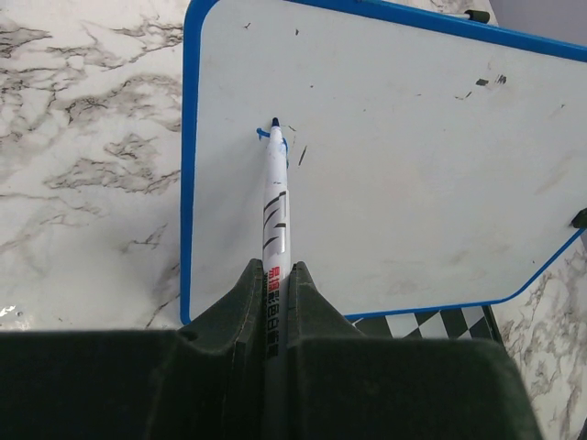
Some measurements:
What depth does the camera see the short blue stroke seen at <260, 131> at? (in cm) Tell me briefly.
That's 15.8 cm.
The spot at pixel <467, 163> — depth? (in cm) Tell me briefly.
I'd say 20.3 cm.
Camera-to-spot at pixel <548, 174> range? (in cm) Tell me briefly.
Its depth is about 22.8 cm.
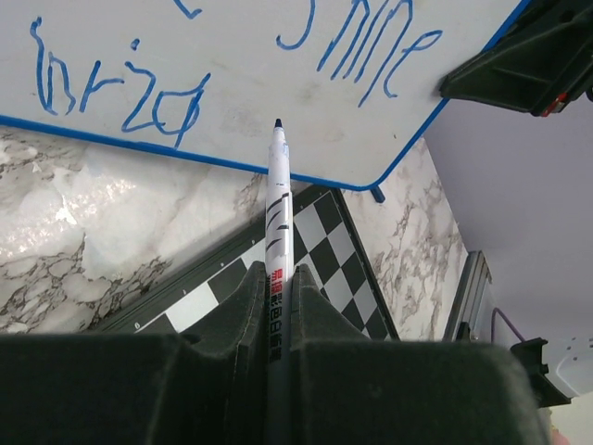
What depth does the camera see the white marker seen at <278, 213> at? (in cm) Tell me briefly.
That's 13.3 cm.
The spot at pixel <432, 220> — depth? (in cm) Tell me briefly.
I'd say 63.5 cm.
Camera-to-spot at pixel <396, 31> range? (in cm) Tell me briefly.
Its depth is about 20.9 cm.
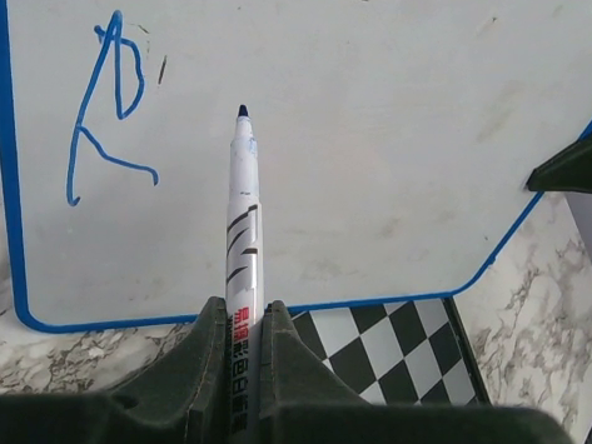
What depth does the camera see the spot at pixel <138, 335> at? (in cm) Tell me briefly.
That's 27.0 cm.
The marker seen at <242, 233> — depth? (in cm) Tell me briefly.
I'd say 13.4 cm.
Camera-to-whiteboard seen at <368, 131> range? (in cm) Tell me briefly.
Its depth is about 22.7 cm.
